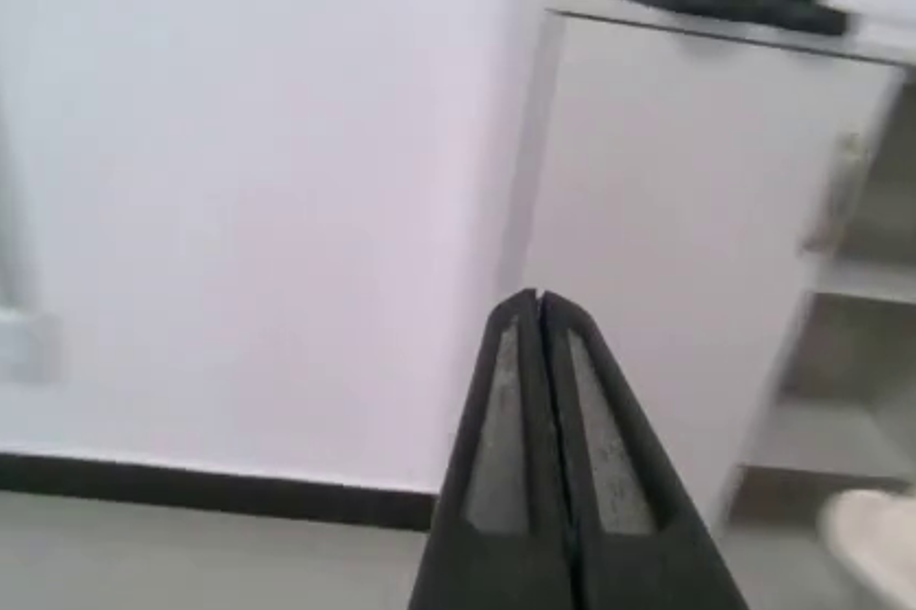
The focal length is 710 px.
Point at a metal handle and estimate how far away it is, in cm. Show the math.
Position in the image: (849, 151)
Opposite edges: (822, 249), (858, 135)
Apparent size = sqrt((858 - 822)**2 + (249 - 135)**2) = 120 px
Real size ~ 9.3 cm
Depth = focal length * real size / apparent size = 710 * 9.3 / 120 = 55.0 cm
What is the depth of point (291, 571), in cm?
101.7
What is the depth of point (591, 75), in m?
0.50
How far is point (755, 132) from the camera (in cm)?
53.2
